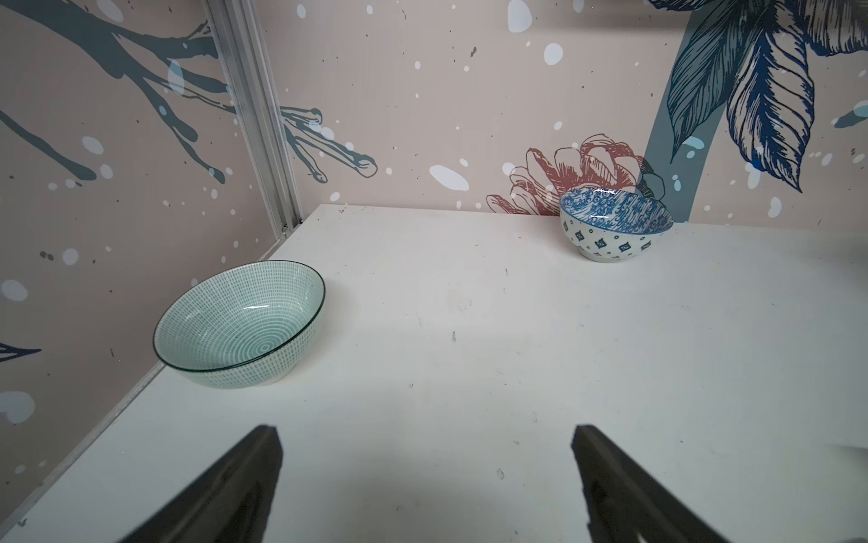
Is the pale green bowl seen at (240, 325) less than 50 cm from the gripper's fingertips? Format: JSON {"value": true}
